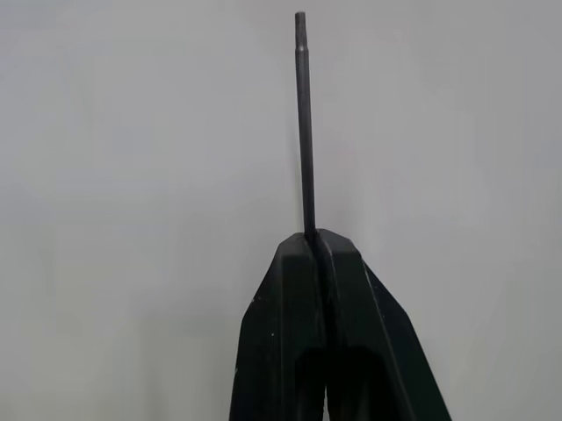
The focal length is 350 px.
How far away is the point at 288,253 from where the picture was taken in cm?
7.8

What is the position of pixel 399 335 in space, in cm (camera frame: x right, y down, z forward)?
(2.2, 2.2, 6.1)

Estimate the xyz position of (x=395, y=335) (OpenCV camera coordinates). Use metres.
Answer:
(0.021, 0.022, 0.061)

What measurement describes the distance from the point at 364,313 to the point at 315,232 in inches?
1.23

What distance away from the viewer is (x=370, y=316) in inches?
2.46

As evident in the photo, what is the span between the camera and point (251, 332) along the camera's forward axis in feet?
0.20

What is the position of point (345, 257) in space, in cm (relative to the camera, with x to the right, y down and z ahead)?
(1.4, 1.0, 7.3)

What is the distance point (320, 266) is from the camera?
0.258 ft

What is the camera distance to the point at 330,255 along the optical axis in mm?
74

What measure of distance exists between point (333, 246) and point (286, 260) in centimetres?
1.1

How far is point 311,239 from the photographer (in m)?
0.09

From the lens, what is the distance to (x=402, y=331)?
0.203 feet

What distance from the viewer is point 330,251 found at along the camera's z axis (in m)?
0.07

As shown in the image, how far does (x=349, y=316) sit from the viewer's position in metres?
0.06
